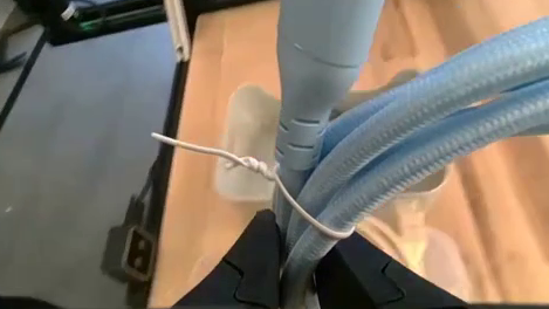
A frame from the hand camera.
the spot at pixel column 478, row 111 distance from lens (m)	0.064
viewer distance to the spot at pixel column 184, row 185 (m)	0.447
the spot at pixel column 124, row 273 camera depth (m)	0.349
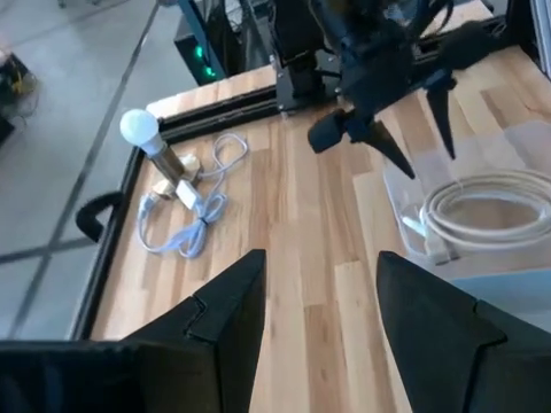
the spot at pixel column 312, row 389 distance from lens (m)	0.399
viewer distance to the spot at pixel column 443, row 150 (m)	0.538
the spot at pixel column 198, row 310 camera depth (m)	0.070
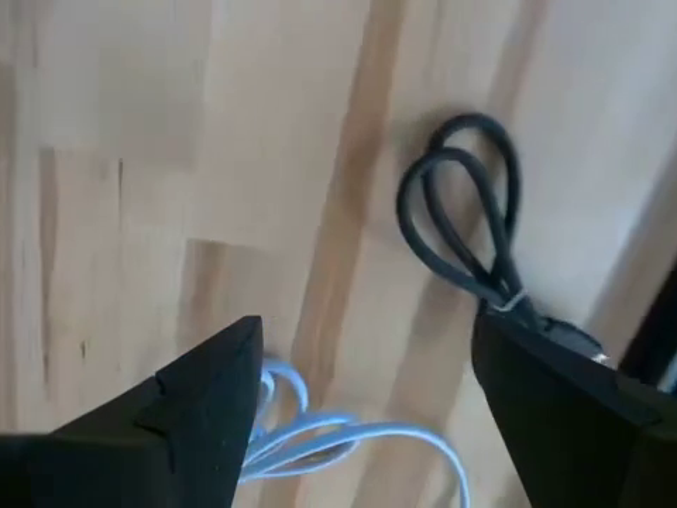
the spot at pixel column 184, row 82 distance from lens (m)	0.137
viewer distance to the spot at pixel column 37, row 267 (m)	0.154
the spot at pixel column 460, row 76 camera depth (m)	0.146
